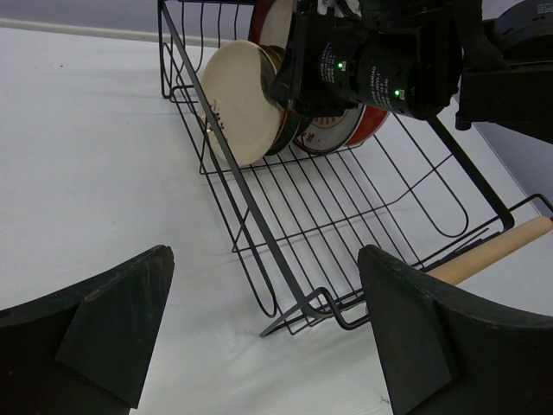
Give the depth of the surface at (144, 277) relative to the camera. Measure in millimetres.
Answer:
Around 118 millimetres
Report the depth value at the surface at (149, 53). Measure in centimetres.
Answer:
Around 55.7 centimetres
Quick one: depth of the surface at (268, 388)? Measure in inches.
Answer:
Around 14.2 inches
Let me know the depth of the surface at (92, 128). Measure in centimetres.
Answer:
Around 45.0 centimetres
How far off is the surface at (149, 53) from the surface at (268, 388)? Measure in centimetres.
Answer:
Around 53.5 centimetres
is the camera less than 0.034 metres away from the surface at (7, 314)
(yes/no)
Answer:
No
